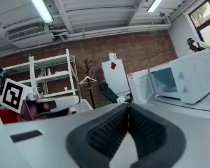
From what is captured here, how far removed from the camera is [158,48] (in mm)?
3059

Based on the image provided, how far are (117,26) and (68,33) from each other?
67.34 inches

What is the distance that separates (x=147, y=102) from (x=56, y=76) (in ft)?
8.01

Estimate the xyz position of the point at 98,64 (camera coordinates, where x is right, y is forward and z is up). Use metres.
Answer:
(-0.219, 3.010, 0.584)

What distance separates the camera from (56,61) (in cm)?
260.1

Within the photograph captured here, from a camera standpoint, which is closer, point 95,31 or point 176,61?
point 176,61

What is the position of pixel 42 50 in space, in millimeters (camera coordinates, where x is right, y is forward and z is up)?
(-2089, 2918, 954)

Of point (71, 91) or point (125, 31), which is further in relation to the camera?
point (125, 31)

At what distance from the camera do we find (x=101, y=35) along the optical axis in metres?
2.84

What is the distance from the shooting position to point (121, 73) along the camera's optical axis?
7.859 feet

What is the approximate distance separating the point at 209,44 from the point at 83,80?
401.3 centimetres

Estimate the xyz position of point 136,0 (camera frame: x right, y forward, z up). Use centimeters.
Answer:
(72.2, 180.9, 213.9)

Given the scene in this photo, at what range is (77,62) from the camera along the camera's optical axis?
2.98m

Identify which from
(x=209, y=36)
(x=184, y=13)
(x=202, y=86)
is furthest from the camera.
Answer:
(x=184, y=13)

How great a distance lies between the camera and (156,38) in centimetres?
306.4

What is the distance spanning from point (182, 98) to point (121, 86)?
6.434ft

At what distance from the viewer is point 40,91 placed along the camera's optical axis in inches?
114.31

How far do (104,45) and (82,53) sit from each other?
768 mm

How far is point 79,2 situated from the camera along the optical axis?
1.76 meters

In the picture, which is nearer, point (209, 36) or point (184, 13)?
point (209, 36)

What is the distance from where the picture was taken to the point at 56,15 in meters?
2.01

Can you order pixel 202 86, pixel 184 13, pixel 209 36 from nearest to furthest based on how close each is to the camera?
pixel 202 86, pixel 209 36, pixel 184 13

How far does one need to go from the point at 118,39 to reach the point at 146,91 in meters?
2.82
